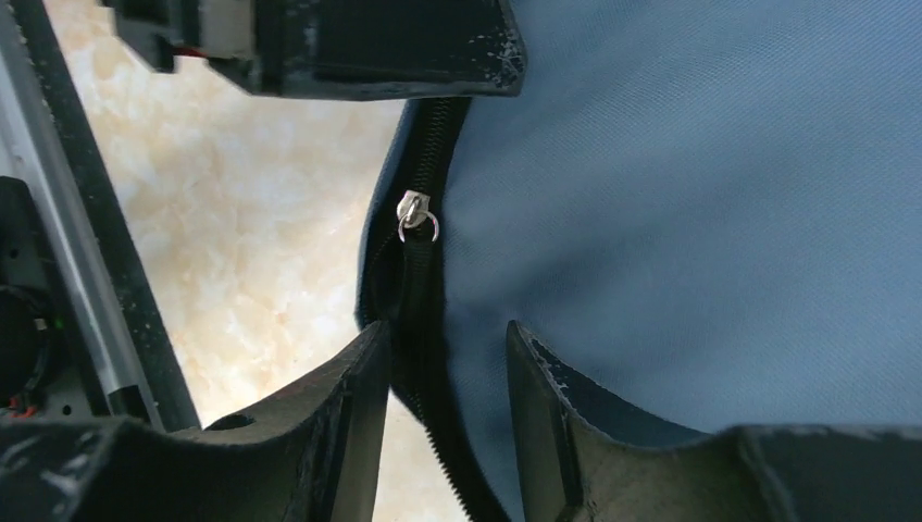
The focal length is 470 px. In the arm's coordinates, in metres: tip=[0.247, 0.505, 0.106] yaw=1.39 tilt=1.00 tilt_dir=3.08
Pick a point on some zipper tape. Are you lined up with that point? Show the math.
Zipper tape: pixel (419, 315)
Going straight down, the gripper lands at: (454, 328)
Offset right in the image: about -0.011 m
Offset up in the image: about 0.004 m
Image right, in the arm's axes = (cos(yaw), sin(yaw)) = (cos(1.39), sin(1.39)) = (0.180, 0.984)
Image up, in the arm's axes = (-sin(yaw), cos(yaw)) = (-0.984, 0.180)
Move = offset right * image right + offset up * image up = -0.011 * (0.180, 0.984) + 0.004 * (-0.984, 0.180) = (-0.006, -0.010) m
Target = tip + move = (0.247, 0.505) + (-0.006, -0.010) = (0.241, 0.495) m
Length of the move = sqrt((-0.006)^2 + (-0.010)^2) = 0.012 m
Lined up (within 0.02 m)? 0.012 < 0.02, so yes
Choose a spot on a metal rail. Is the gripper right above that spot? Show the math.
Metal rail: pixel (87, 273)
Going straight down, the gripper lands at: (454, 328)
Offset right in the image: about -0.246 m
Offset up in the image: about 0.030 m
Image right, in the arm's axes = (cos(yaw), sin(yaw)) = (cos(1.39), sin(1.39)) = (0.180, 0.984)
Image up, in the arm's axes = (-sin(yaw), cos(yaw)) = (-0.984, 0.180)
Move = offset right * image right + offset up * image up = -0.246 * (0.180, 0.984) + 0.030 * (-0.984, 0.180) = (-0.074, -0.237) m
Target = tip + move = (0.247, 0.505) + (-0.074, -0.237) = (0.173, 0.268) m
Length of the move = sqrt((-0.074)^2 + (-0.237)^2) = 0.248 m
Lined up (within 0.02 m)? 0.248 >= 0.02, so no
